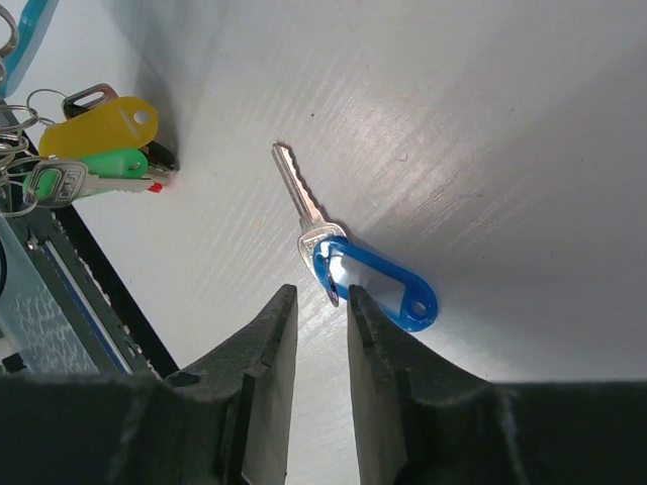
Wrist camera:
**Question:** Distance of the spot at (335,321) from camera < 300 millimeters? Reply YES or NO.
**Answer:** YES

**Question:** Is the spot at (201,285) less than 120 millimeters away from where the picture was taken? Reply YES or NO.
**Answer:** NO

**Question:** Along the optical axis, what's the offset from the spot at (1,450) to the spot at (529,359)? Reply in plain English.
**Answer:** About 94 millimeters further away.

